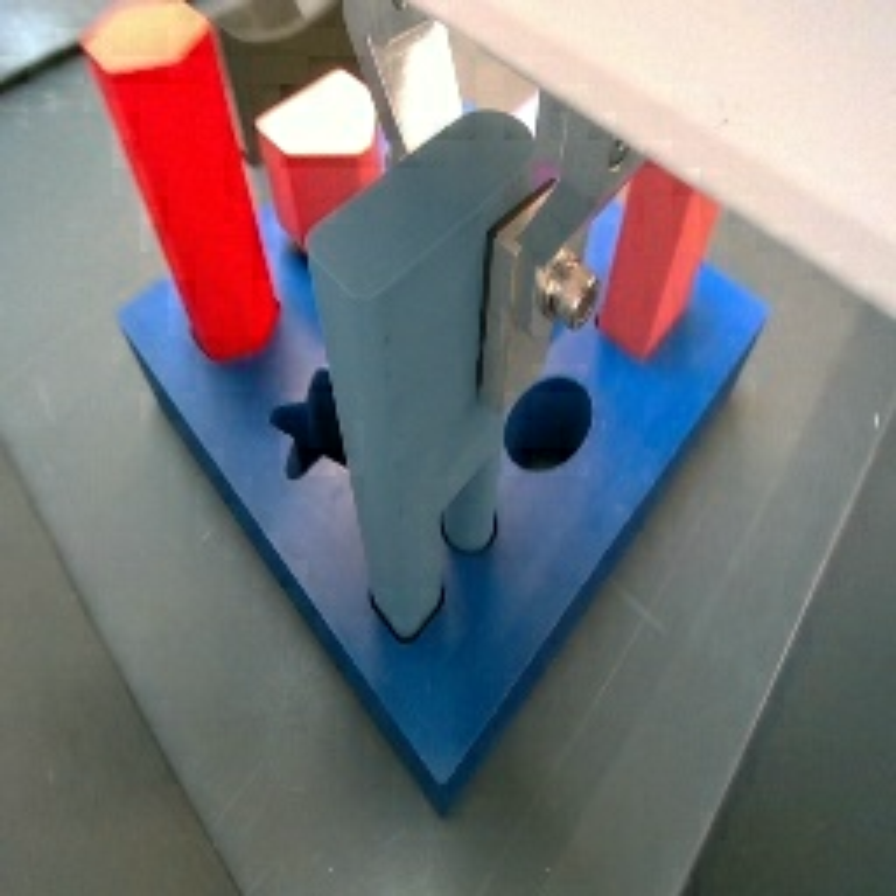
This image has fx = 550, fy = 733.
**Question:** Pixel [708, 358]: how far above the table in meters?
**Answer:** 0.048

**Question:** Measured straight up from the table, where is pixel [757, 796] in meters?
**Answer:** 0.017

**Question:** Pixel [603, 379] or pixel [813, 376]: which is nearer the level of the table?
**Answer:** pixel [813, 376]

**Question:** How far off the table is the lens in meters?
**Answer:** 0.234

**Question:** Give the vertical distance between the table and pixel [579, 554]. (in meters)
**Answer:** 0.047

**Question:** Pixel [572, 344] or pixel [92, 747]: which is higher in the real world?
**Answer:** pixel [572, 344]

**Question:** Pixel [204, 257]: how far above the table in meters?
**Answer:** 0.094

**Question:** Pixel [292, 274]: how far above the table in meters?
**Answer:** 0.050

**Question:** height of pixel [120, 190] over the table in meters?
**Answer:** 0.000

